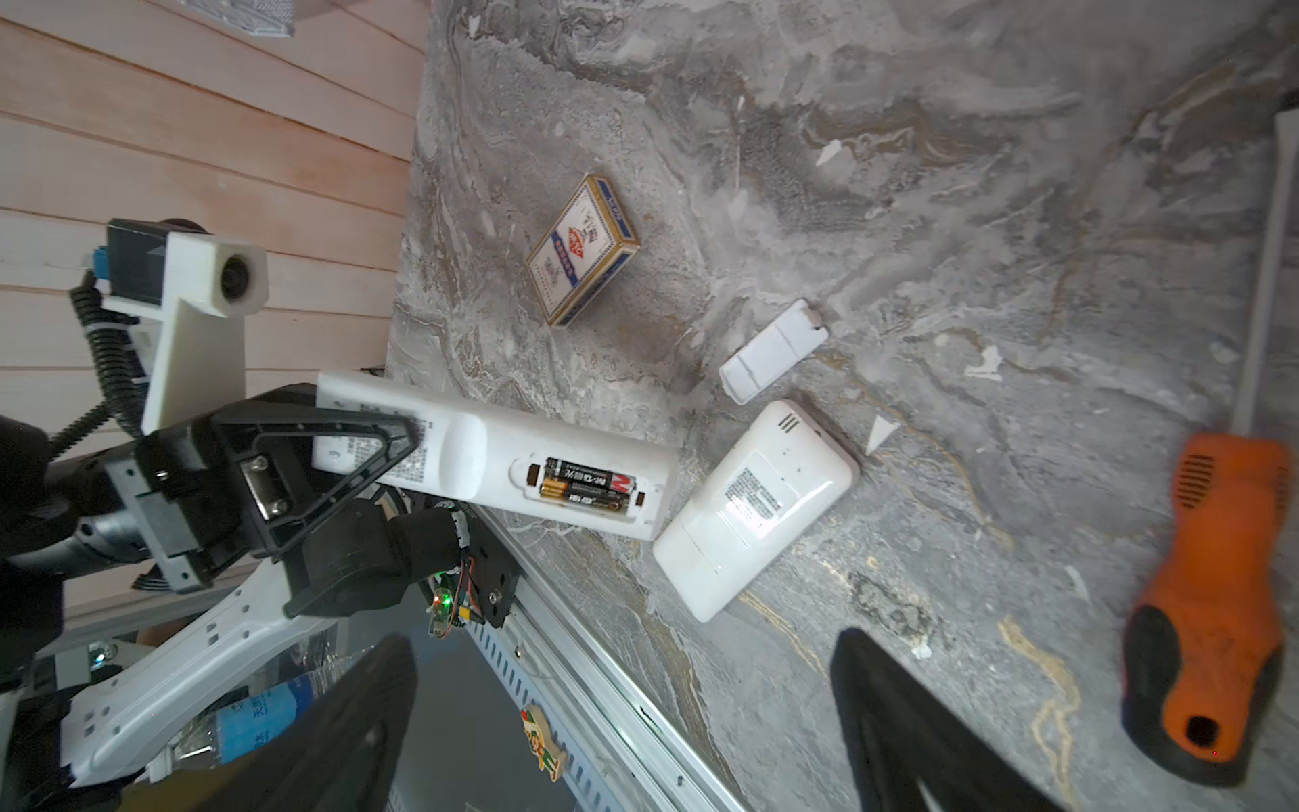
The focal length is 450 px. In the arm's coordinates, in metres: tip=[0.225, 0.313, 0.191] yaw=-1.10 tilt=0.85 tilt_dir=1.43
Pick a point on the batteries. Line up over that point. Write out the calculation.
Batteries: pixel (588, 490)
Where the gripper would land: (857, 501)
Error right in the picture ~ -0.102 m
Error up in the picture ~ 0.004 m
Picture right, in the arm's axes = (cos(yaw), sin(yaw)) = (cos(-1.10), sin(-1.10)) = (0.454, -0.891)
Picture up, in the arm's axes = (-sin(yaw), cos(yaw)) = (0.891, 0.454)
Move = error right * picture right + error up * picture up = -0.102 * (0.454, -0.891) + 0.004 * (0.891, 0.454) = (-0.043, 0.093) m
New position = tip + move = (0.225, 0.313) + (-0.043, 0.093) = (0.182, 0.406) m
Distance to move = sqrt((-0.043)**2 + 0.093**2) = 0.102 m
Lined up before the move (within 0.02 m)? 0.102 >= 0.02, so no
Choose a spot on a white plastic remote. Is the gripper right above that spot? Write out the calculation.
White plastic remote: pixel (491, 457)
Where the gripper would land: (857, 501)
Error right in the picture ~ -0.133 m
Error up in the picture ~ 0.022 m
Picture right, in the arm's axes = (cos(yaw), sin(yaw)) = (cos(-1.10), sin(-1.10)) = (0.454, -0.891)
Picture up, in the arm's axes = (-sin(yaw), cos(yaw)) = (0.891, 0.454)
Move = error right * picture right + error up * picture up = -0.133 * (0.454, -0.891) + 0.022 * (0.891, 0.454) = (-0.041, 0.128) m
New position = tip + move = (0.225, 0.313) + (-0.041, 0.128) = (0.184, 0.441) m
Distance to move = sqrt((-0.041)**2 + 0.128**2) = 0.134 m
Lined up (within 0.02 m)? 0.134 >= 0.02, so no
